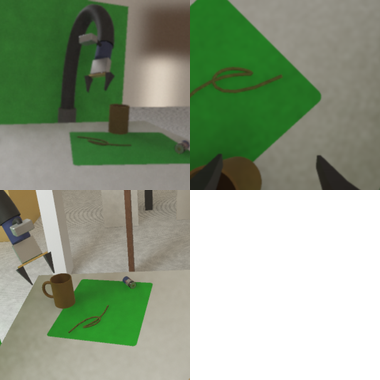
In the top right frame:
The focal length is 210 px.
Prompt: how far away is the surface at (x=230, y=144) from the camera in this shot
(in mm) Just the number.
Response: 298

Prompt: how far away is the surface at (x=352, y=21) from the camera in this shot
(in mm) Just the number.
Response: 315

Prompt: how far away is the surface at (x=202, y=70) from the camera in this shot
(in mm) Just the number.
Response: 326

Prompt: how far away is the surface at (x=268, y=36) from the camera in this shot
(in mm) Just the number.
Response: 325

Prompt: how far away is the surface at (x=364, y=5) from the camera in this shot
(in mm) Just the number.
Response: 318

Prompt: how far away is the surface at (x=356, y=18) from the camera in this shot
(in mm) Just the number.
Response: 315

